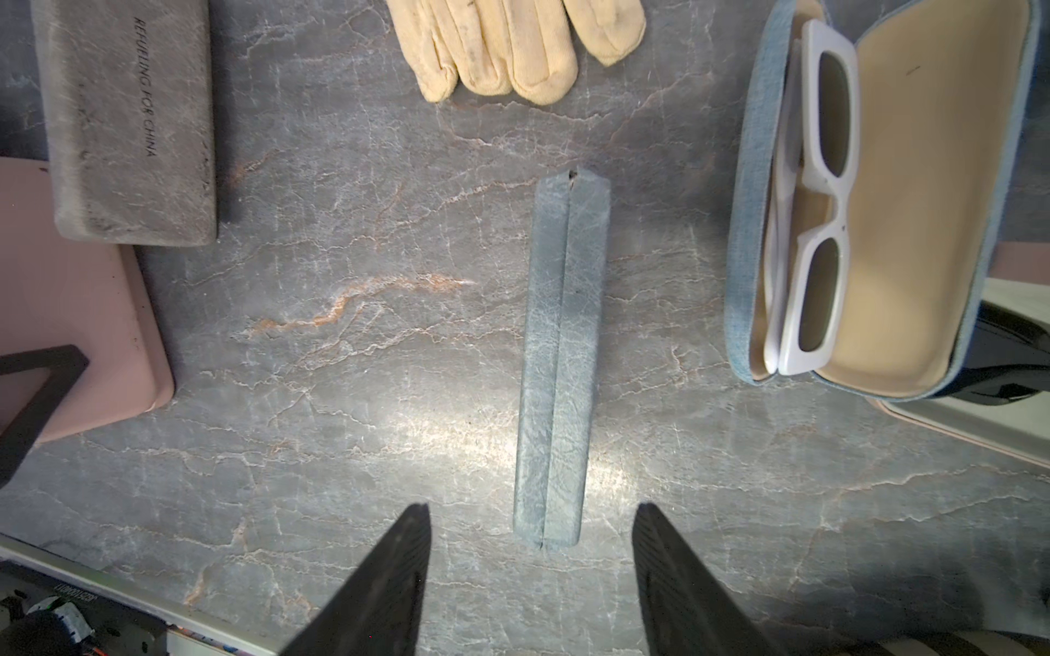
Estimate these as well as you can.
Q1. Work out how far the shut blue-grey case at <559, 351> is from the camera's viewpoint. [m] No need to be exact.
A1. Roughly 0.16 m.

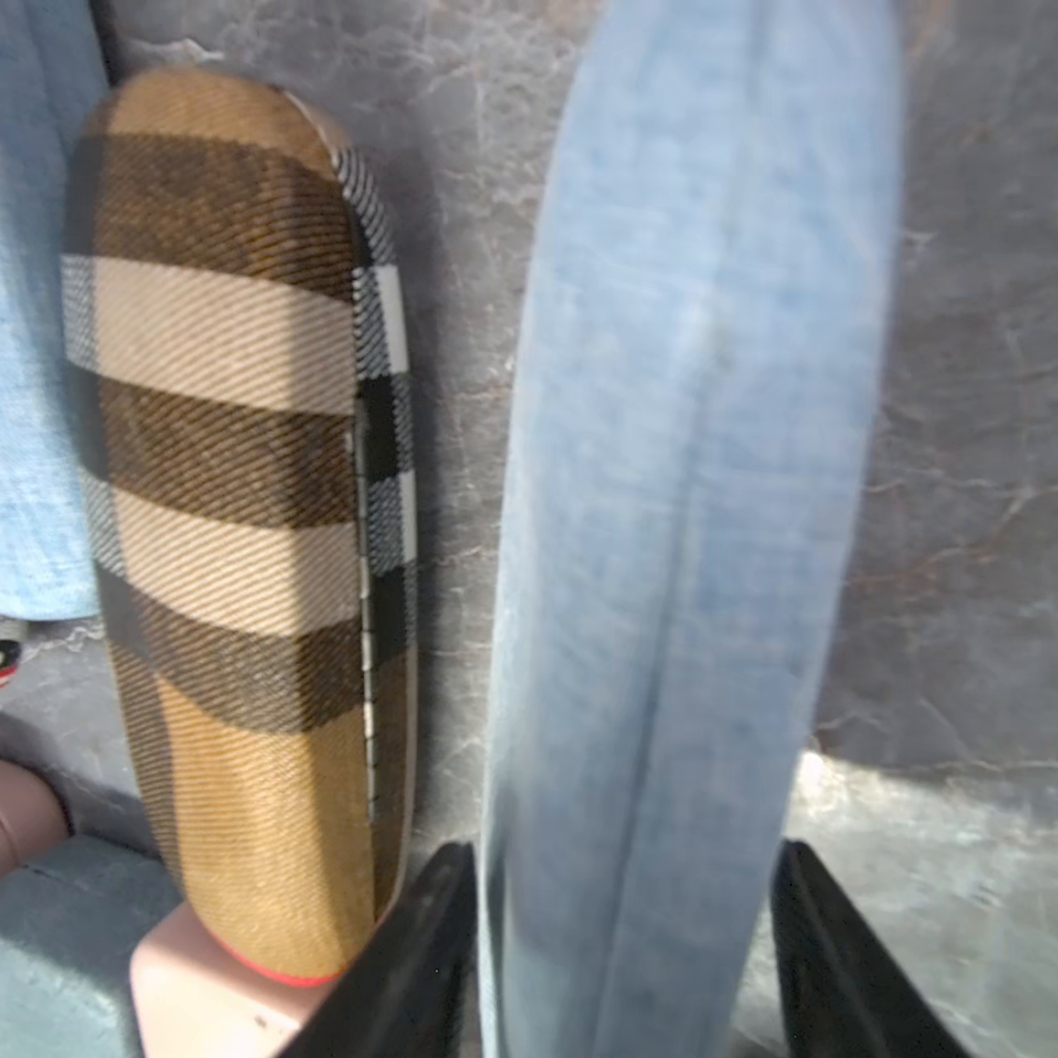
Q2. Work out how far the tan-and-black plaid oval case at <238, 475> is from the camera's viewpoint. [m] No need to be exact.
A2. Roughly 0.09 m.

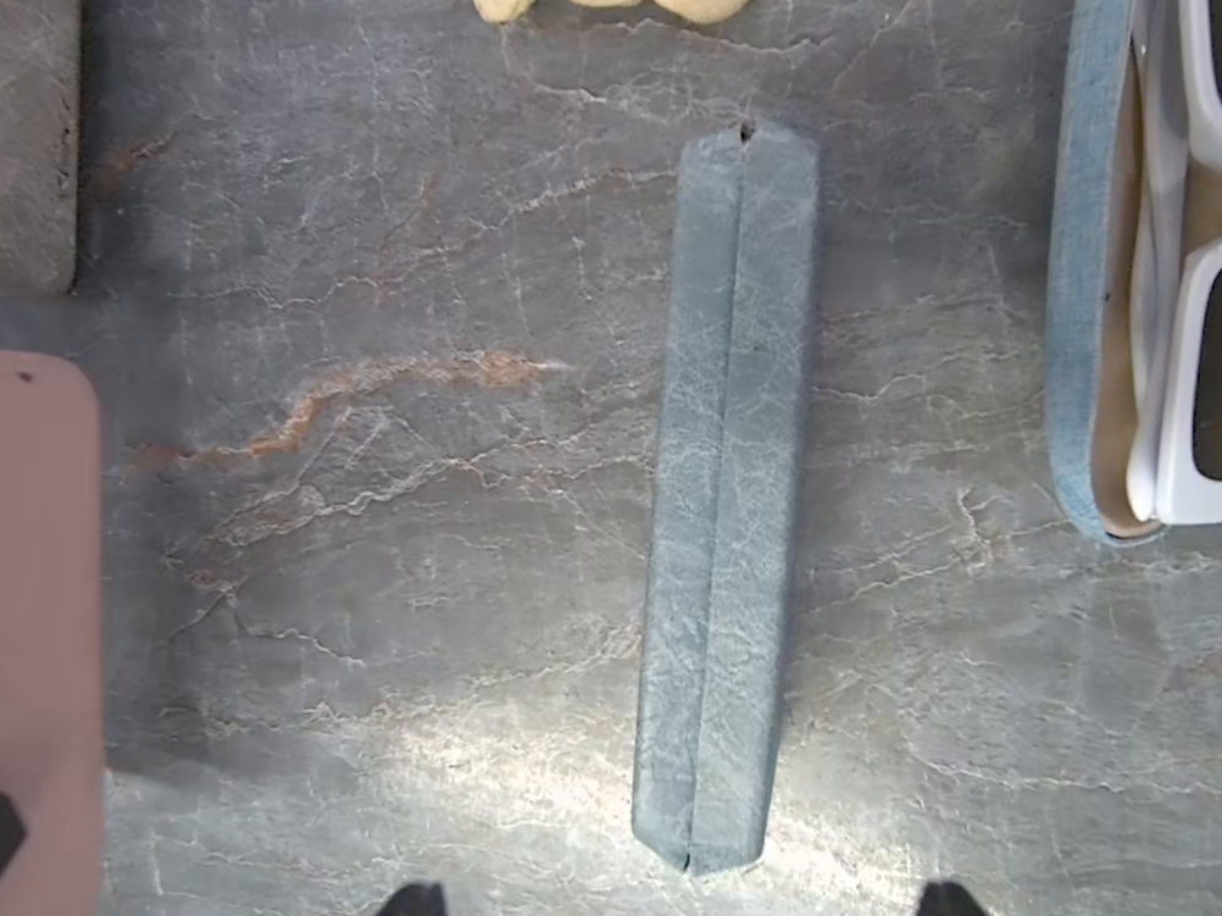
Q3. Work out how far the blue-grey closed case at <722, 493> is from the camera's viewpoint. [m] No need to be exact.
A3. Roughly 0.19 m.

